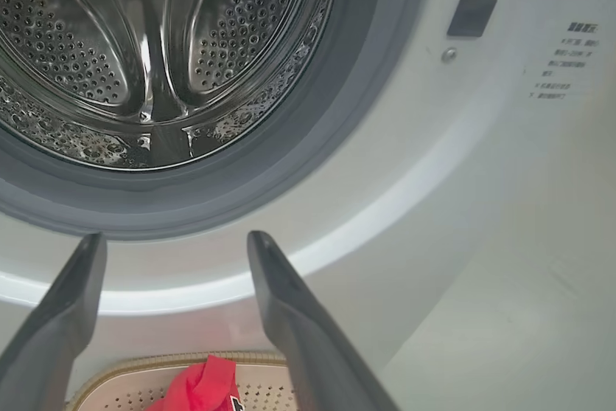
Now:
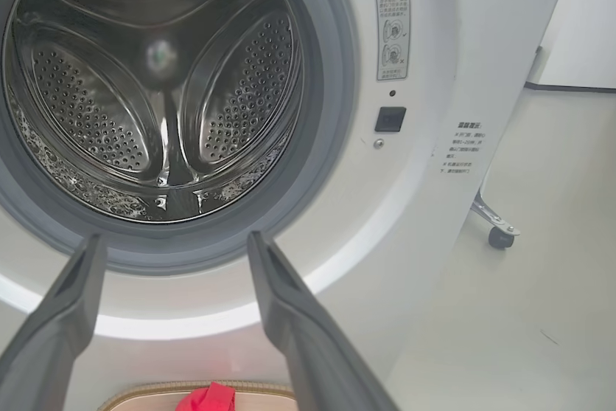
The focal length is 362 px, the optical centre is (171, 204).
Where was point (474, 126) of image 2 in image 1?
[588, 29]
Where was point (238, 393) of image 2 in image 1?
[239, 365]
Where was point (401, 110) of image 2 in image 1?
[489, 2]
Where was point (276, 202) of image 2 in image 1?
[297, 142]
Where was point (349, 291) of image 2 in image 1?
[379, 252]
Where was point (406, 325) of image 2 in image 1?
[438, 287]
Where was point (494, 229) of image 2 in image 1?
hidden
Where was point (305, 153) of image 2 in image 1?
[344, 70]
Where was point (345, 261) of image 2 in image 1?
[381, 217]
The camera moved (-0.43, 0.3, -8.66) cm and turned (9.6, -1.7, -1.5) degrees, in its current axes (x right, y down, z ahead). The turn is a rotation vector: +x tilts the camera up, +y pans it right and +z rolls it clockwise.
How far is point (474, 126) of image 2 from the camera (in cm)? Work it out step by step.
Match in image 1: (588, 29)
Lens distortion: too large to triangulate
Depth by eye ≈ 26.7 cm
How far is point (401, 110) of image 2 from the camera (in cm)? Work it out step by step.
Match in image 1: (489, 2)
Lens distortion: too large to triangulate
Depth by eye ≈ 27.1 cm
